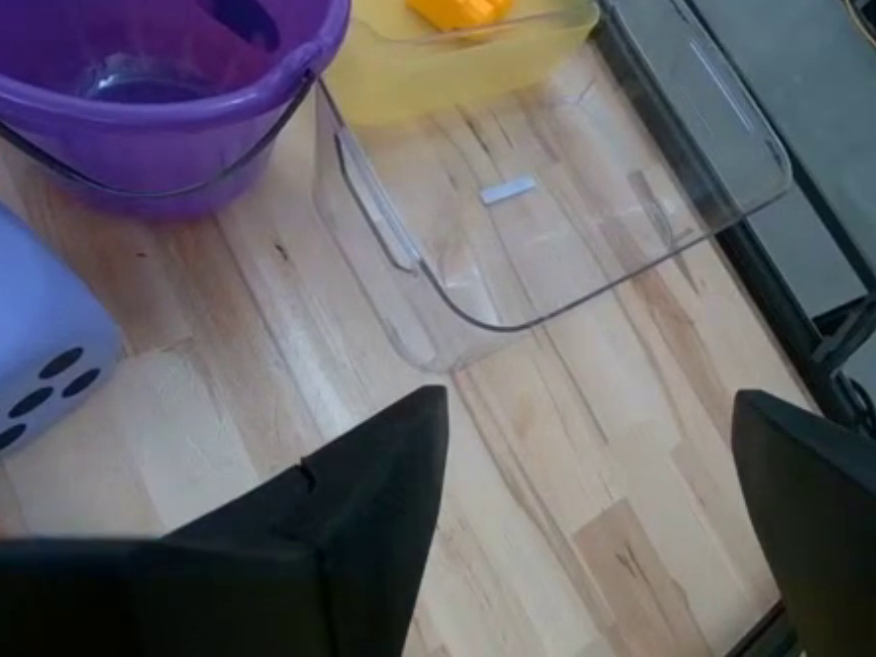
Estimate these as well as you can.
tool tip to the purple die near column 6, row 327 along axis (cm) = 11.1
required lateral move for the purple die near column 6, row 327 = left
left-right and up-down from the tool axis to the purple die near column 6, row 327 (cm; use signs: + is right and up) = -19.6, -3.1
